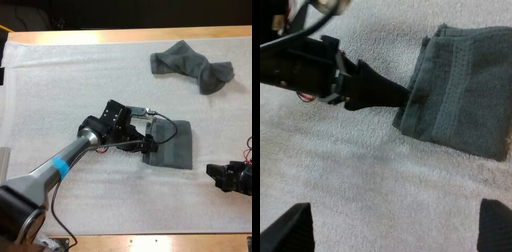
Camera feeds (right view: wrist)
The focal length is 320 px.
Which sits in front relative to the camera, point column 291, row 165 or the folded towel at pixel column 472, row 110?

folded towel at pixel column 472, row 110

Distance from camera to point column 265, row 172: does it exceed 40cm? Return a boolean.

True

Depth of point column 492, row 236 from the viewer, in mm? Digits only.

101

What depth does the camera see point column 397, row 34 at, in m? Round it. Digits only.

0.49

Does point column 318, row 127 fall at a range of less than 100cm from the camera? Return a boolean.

True

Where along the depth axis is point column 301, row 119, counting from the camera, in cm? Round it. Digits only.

55

